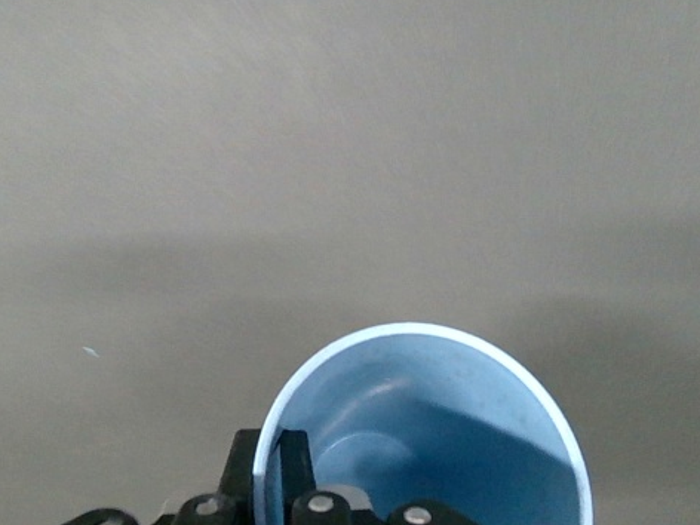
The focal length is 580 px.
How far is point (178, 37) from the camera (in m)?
0.29
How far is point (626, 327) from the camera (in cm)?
25.4
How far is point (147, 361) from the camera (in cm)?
34.3
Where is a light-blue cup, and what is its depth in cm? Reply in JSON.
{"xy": [414, 410], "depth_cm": 18.9}
